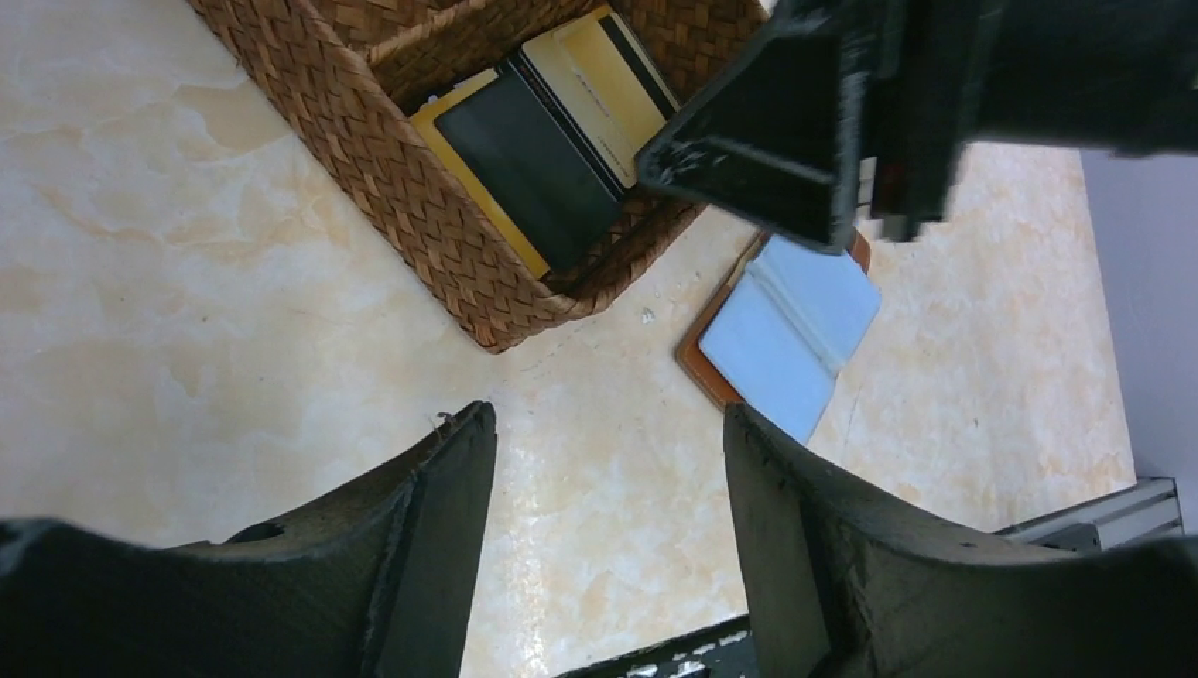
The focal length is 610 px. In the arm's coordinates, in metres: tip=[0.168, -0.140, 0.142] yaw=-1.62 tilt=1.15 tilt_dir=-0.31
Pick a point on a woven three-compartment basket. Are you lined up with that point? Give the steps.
Woven three-compartment basket: at (346, 60)
Where the gripper would land, going straight down: (452, 439)
Error right in the image ≈ -0.063 m
Error up in the image ≈ 0.107 m
Image right, in the arm's axes = (cos(yaw), sin(yaw)) = (cos(-1.62), sin(-1.62)) = (-0.049, -0.999)
Image up, in the arm's axes = (-sin(yaw), cos(yaw)) = (0.999, -0.049)
Move = error right * image right + error up * image up = -0.063 * (-0.049, -0.999) + 0.107 * (0.999, -0.049) = (0.110, 0.058) m
Target = tip + move = (0.168, -0.140) + (0.110, 0.058) = (0.278, -0.082) m
Length of the move = sqrt(0.110^2 + 0.058^2) = 0.124 m
Lined up (within 0.02 m)? 0.124 >= 0.02, so no
